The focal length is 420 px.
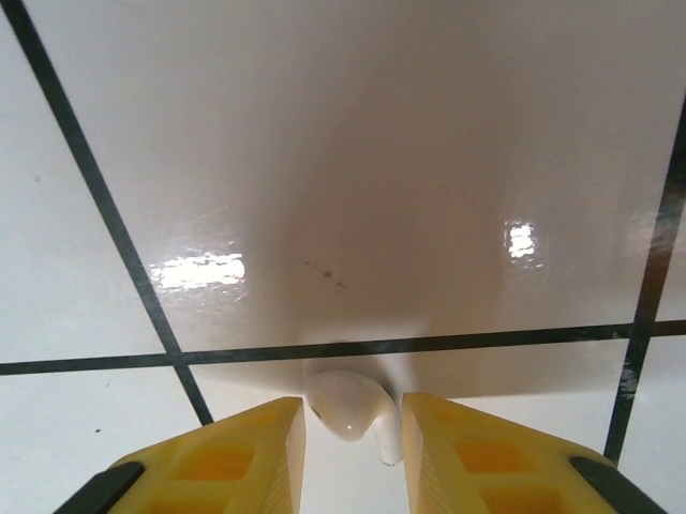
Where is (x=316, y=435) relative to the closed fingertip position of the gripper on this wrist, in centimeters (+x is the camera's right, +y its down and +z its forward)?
(-0.9, 1.0, 1.5)

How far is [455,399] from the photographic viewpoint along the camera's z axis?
0.320 ft

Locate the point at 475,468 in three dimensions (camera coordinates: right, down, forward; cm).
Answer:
(2.2, 3.4, 6.9)

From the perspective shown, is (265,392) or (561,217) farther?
(265,392)

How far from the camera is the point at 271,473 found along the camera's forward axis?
2.41 inches

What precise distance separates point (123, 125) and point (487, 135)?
60 millimetres

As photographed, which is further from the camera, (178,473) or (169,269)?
(169,269)

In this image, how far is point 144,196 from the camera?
0.255 ft

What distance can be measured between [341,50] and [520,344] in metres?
0.066

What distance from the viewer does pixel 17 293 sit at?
0.304ft

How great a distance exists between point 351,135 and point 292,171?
12 millimetres

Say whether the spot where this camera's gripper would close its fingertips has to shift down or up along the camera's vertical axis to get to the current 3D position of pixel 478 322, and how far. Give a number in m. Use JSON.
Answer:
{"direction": "up", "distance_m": 0.022}

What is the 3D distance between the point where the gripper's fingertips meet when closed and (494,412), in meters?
0.034

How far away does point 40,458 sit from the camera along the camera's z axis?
0.410 ft

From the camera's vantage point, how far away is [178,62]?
0.214 ft

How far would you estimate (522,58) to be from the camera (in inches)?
2.40

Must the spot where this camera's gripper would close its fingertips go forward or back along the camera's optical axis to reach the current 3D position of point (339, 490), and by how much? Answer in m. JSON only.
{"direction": "forward", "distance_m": 0.027}

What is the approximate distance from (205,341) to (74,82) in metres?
0.055

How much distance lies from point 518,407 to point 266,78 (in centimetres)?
8.7

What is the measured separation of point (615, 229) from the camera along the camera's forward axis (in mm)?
73

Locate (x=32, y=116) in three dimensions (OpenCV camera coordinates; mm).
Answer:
(-53, -25, 72)

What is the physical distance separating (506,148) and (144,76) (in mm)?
59

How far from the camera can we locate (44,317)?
9.5 centimetres

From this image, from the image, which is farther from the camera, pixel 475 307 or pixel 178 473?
pixel 475 307

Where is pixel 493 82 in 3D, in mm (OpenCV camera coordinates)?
(23, -27, 63)
